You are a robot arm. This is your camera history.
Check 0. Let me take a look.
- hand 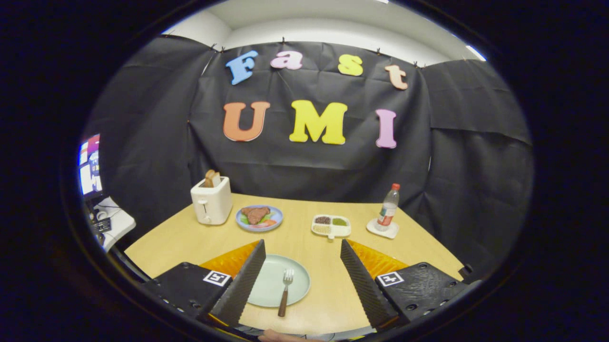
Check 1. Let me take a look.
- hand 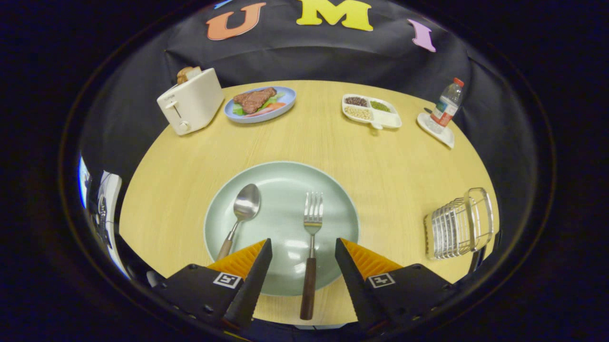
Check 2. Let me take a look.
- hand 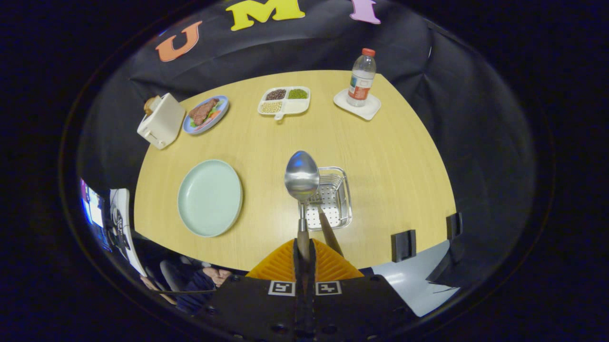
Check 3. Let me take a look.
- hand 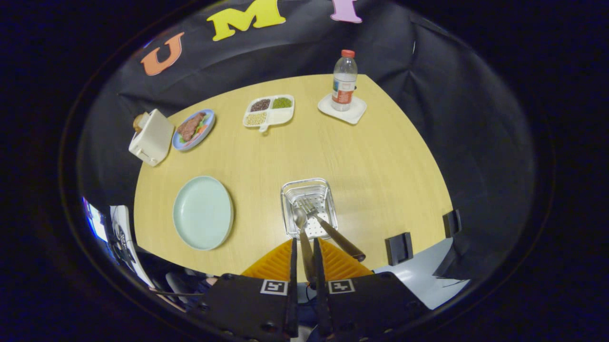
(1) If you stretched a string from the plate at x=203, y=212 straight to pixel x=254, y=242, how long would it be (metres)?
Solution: About 0.166 m
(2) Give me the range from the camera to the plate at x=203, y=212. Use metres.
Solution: About 0.310 m
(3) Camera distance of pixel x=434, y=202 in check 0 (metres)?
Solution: About 0.811 m
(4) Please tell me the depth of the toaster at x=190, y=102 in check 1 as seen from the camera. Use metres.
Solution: About 0.232 m
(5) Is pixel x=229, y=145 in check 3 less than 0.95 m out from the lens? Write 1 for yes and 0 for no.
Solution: 1
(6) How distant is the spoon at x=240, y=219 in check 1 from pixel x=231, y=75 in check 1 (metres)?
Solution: About 0.818 m
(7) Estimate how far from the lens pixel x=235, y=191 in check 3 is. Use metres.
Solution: About 0.338 m
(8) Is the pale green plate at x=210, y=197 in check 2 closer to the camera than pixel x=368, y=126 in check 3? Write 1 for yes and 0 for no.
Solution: 1
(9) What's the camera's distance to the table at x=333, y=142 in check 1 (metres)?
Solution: About 0.305 m
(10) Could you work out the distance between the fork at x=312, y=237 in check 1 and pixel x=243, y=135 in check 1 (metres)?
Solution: About 0.288 m
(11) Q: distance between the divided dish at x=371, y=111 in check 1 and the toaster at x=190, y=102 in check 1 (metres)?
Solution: About 0.455 m
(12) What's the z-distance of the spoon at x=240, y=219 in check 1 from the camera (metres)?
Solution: About 0.194 m
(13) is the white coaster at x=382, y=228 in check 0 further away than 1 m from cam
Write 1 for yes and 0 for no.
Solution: 0
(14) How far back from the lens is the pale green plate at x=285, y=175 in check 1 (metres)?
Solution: About 0.238 m
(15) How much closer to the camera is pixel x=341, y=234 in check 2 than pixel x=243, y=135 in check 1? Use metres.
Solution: 0.051 m
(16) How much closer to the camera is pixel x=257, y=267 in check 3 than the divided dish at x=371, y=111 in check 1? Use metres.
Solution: 0.265 m
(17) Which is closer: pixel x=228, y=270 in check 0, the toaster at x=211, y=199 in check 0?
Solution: Pixel x=228, y=270 in check 0
